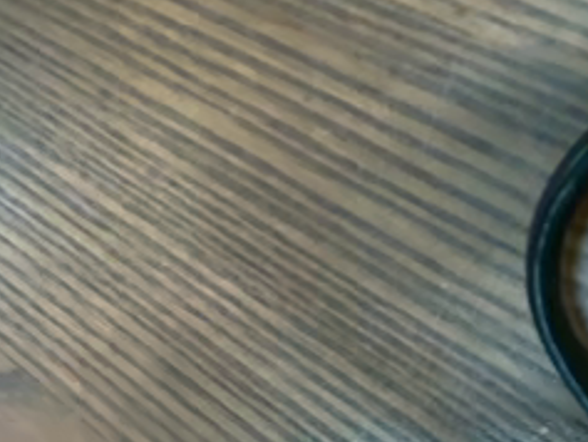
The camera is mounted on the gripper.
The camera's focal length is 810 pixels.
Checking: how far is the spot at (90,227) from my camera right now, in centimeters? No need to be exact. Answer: 15
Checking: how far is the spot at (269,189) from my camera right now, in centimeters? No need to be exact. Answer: 13
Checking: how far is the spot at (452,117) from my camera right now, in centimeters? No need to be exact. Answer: 12
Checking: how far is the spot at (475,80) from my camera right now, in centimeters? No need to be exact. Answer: 11
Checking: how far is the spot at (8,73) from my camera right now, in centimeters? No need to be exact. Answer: 16
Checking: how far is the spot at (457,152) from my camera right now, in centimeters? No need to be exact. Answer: 12
